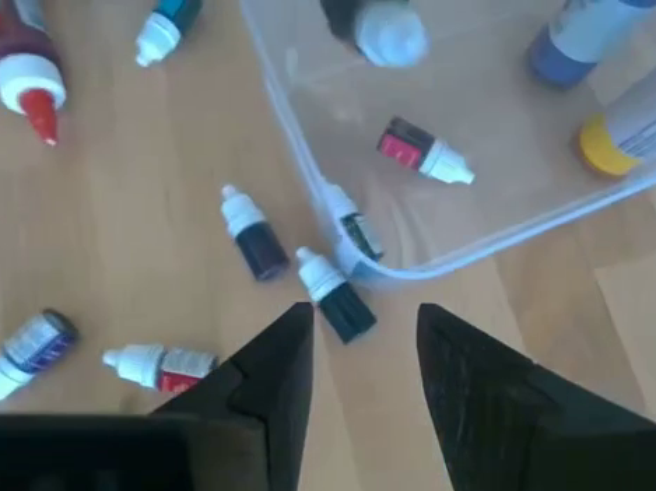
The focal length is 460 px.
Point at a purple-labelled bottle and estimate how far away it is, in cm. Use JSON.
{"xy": [38, 344], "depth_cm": 18.9}
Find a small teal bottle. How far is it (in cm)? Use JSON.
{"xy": [175, 27], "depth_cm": 23.5}
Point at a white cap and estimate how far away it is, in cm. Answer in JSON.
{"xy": [390, 32], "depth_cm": 13.5}
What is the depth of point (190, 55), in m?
0.247
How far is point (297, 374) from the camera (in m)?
0.081
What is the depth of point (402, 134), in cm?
22.1
